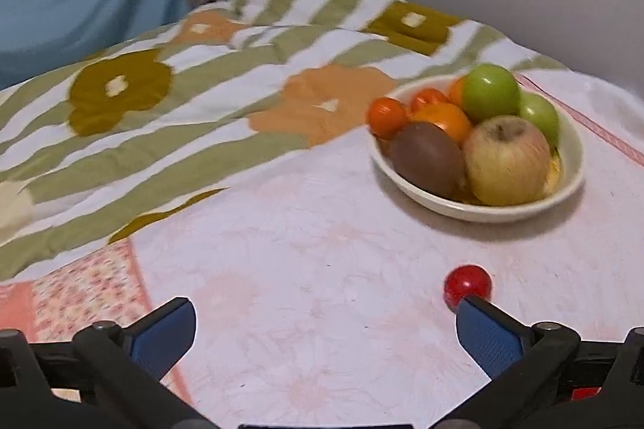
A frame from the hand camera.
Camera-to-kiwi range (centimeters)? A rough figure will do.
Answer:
Around 33 cm.
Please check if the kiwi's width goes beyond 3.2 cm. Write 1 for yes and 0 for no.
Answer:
1
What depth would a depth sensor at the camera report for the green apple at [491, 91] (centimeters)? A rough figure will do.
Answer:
Around 34 cm.
